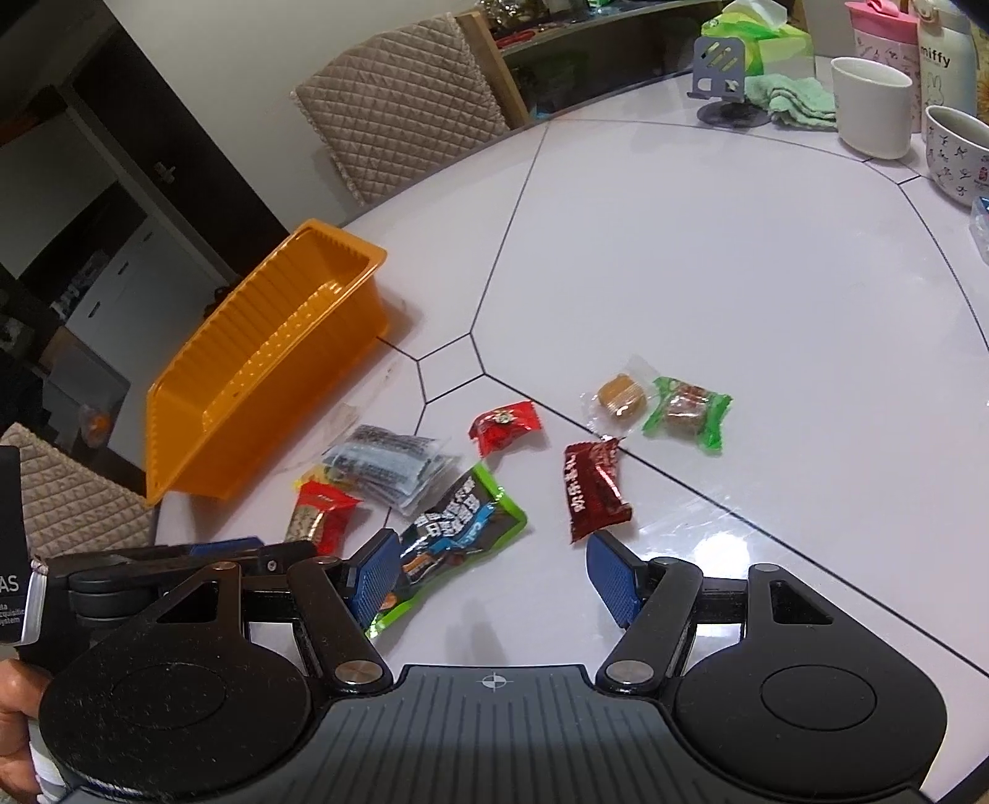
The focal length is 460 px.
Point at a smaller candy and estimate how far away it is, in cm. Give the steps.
Location: (496, 428)
Opposite edges: (475, 440), (535, 410)
Size in pixels = √((535 − 475)² + (440 − 410)²) = 67 px
Physical size ≈ 3.7 cm
Distance = focal length × physical size / size in pixels = 460 × 3.7 / 67 = 25.4 cm
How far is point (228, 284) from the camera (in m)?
2.75
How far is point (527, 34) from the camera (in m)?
0.71
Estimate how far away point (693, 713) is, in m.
0.05
